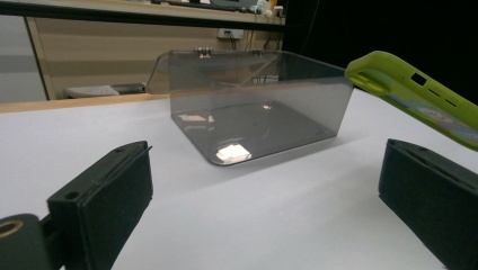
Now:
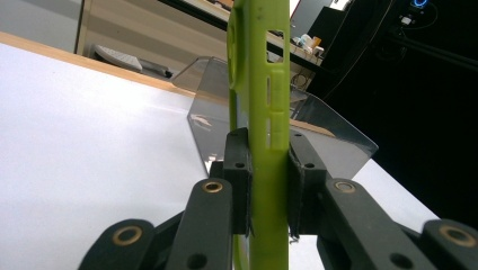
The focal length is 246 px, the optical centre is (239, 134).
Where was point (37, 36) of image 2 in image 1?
[7, 101]
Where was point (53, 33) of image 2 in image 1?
[20, 92]
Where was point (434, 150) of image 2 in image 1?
[421, 61]
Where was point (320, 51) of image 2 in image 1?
[280, 10]
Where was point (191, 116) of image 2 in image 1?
[174, 115]
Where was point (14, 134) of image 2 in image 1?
[13, 189]
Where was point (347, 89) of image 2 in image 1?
[319, 36]
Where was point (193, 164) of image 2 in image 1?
[192, 156]
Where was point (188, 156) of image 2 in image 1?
[184, 151]
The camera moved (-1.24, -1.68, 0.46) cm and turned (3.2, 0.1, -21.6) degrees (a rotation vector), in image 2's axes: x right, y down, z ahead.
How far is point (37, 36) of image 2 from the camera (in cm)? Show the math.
Match in image 1: (7, 101)
Lens distortion: small
Without the rotation = (7, 101) rotated by (-3.2, -0.1, 21.6) degrees = (35, 33)
Parallax in y = 33 - 36 = -3 px, too small to triangulate
Depth: about 113.8 cm
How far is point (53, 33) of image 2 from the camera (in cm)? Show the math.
Match in image 1: (20, 92)
Lens distortion: small
Without the rotation = (20, 92) rotated by (-3.2, -0.1, 21.6) degrees = (51, 29)
Parallax in y = 29 - 33 = -4 px, too small to triangulate
Depth: about 114.6 cm
